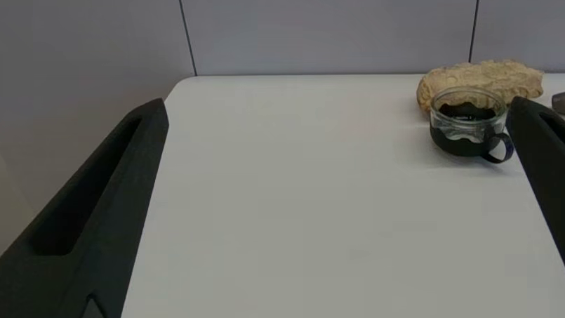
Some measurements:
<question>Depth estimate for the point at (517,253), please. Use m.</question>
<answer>Approximately 0.368 meters</answer>
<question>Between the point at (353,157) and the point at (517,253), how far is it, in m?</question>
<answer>Approximately 0.190 meters</answer>
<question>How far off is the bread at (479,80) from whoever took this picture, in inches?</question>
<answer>Approximately 20.2 inches</answer>
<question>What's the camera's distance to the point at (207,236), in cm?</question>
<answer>Approximately 42.6 centimeters</answer>
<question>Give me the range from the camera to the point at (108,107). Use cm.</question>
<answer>Approximately 76.6 centimeters</answer>
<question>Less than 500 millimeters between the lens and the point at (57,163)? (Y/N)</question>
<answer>N</answer>
